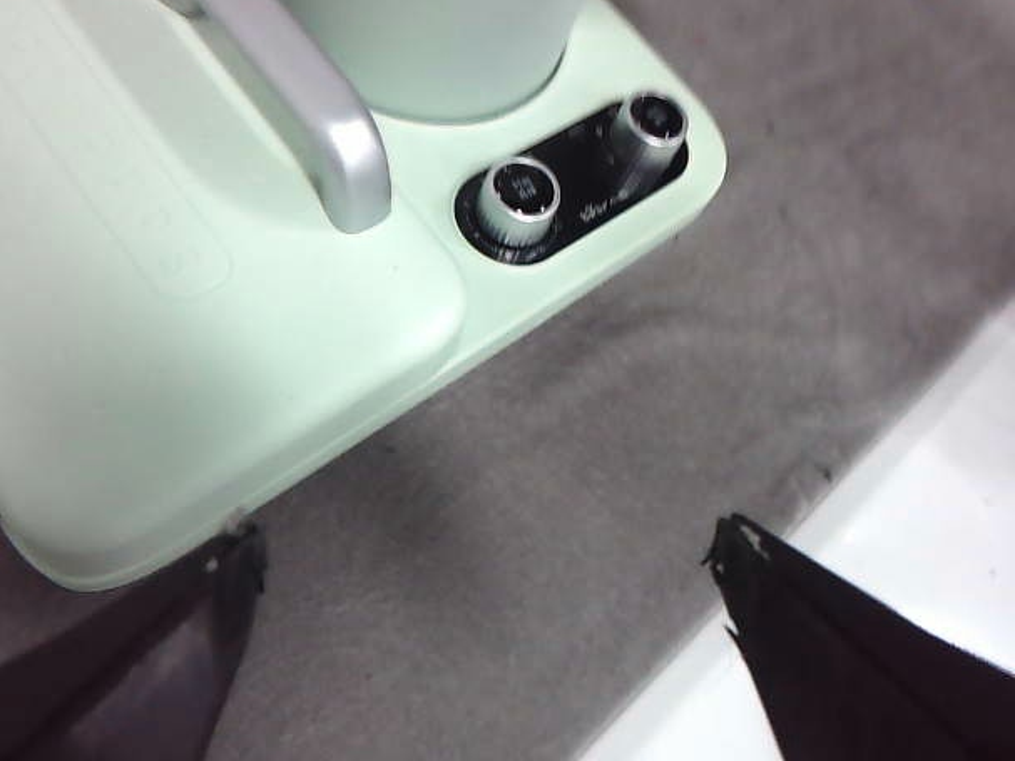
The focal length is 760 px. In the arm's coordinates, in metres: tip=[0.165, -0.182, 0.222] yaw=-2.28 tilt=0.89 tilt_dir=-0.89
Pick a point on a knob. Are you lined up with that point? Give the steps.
Knob: at (519, 191)
Spot straight below the gripper: (385, 686)
Gap right in the picture ≈ 0.036 m
Gap up in the picture ≈ 0.180 m
Picture right, in the arm's axes = (cos(yaw), sin(yaw)) = (cos(-2.28), sin(-2.28)) = (-0.651, -0.759)
Picture up, in the arm's axes = (-sin(yaw), cos(yaw)) = (0.759, -0.651)
Move = gap right × picture right + gap up × picture up = 0.036 × (-0.651, -0.759) + 0.180 × (0.759, -0.651) = (0.113, -0.145) m
Goal = tip + move = (0.165, -0.182) + (0.113, -0.145) = (0.278, -0.327) m
Length of the move = √(0.113² + (-0.145)²) = 0.184 m
Lined up (within 0.02 m)? 0.184 ≥ 0.02, so no
